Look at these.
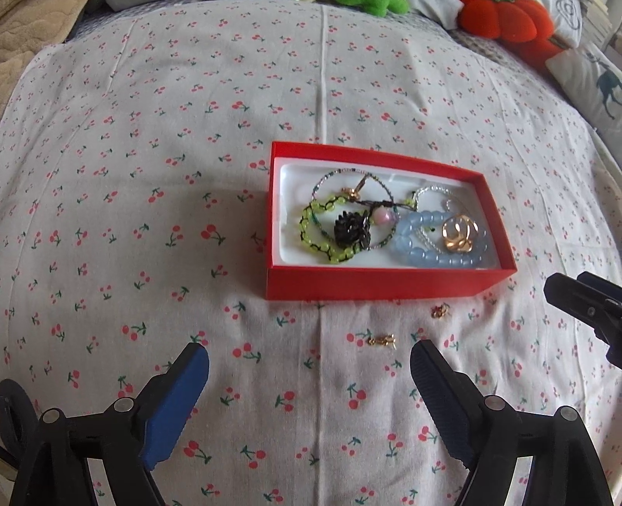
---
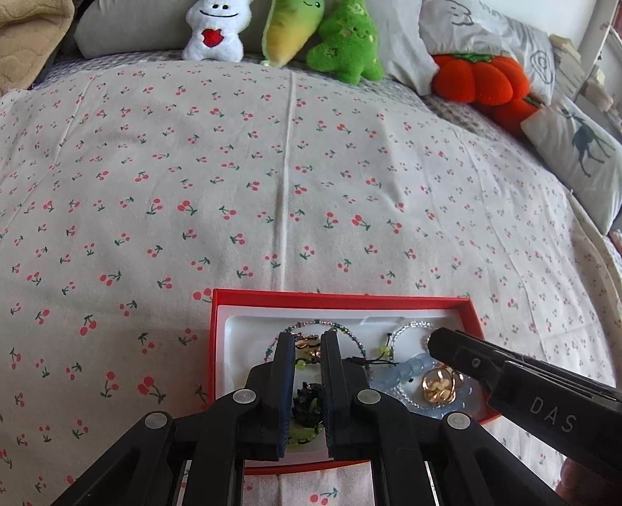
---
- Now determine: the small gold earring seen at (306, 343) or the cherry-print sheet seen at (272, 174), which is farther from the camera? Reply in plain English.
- As for the small gold earring seen at (306, 343) and the cherry-print sheet seen at (272, 174), the farther away is the cherry-print sheet.
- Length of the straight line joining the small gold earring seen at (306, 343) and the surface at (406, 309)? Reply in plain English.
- Measured in 3D, the distance from the small gold earring seen at (306, 343) to the surface at (406, 309) is 74 millimetres.
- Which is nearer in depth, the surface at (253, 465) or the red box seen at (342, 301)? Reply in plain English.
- Between the red box seen at (342, 301) and the surface at (253, 465), the nearer to the camera turns out to be the surface at (253, 465).
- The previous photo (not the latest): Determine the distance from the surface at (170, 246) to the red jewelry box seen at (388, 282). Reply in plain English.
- Taking depth into account, the surface at (170, 246) and the red jewelry box seen at (388, 282) are 156 millimetres apart.
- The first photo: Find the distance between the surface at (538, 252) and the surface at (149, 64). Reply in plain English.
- The distance separating the surface at (538, 252) and the surface at (149, 64) is roughly 555 millimetres.
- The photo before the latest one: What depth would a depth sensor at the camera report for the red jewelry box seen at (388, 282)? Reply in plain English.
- The distance between the lens and the red jewelry box seen at (388, 282) is 171 millimetres.
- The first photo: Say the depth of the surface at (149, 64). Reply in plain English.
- The estimated depth of the surface at (149, 64) from the camera is 277 millimetres.
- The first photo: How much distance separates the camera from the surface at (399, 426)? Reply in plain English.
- Seen from the camera, the surface at (399, 426) lies at a depth of 169 millimetres.
